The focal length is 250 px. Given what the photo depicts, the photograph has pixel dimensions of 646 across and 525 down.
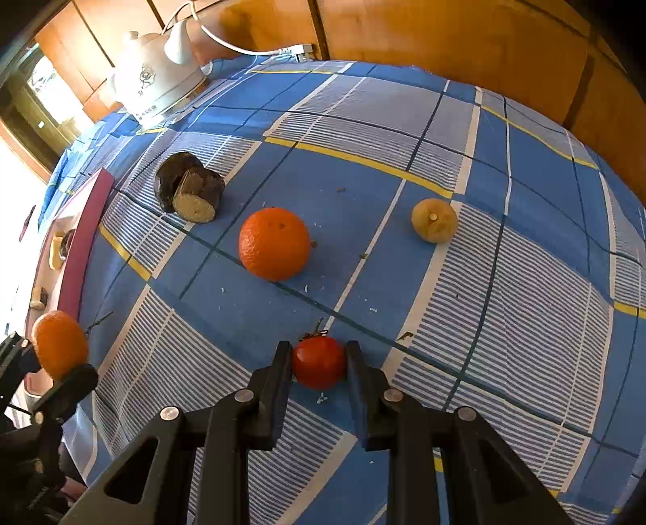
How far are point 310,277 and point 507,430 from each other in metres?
0.15

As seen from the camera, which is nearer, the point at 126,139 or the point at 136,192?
the point at 136,192

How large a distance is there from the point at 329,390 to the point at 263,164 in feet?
0.56

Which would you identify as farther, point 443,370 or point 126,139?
point 126,139

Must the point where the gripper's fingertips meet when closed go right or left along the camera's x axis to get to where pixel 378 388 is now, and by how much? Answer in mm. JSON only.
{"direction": "right", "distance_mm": 21}

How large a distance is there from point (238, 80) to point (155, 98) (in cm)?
13.9

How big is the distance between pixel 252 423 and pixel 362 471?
73mm

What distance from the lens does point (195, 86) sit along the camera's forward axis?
27.8 cm

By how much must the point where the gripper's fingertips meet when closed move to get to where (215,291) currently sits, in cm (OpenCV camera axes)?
(-6.6, -3.0, 1.9)

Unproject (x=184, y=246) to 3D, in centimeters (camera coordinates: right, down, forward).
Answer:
(-10.0, -2.6, 16.6)

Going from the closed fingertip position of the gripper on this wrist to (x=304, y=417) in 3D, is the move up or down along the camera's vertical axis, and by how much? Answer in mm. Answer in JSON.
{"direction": "down", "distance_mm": 32}

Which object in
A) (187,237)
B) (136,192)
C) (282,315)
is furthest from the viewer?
(136,192)

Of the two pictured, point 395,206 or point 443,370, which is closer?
point 443,370

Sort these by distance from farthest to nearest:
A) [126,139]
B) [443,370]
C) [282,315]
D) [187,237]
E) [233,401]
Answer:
[126,139]
[187,237]
[282,315]
[443,370]
[233,401]

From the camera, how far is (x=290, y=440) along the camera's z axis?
109 mm

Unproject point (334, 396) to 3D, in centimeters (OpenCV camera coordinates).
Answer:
(0.8, 5.7, 11.5)

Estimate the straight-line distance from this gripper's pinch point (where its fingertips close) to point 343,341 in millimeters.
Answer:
14

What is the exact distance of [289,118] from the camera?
7.95 inches

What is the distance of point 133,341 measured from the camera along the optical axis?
0.471 ft

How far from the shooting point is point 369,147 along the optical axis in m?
0.17

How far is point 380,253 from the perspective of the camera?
14.0cm

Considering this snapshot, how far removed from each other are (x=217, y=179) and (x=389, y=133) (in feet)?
0.46

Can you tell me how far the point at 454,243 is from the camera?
13.3 centimetres

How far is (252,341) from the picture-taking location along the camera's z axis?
133mm

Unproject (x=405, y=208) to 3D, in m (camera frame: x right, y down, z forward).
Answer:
(0.056, -0.047, 0.147)

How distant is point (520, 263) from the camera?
0.12 m

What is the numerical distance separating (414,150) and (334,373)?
0.548 ft
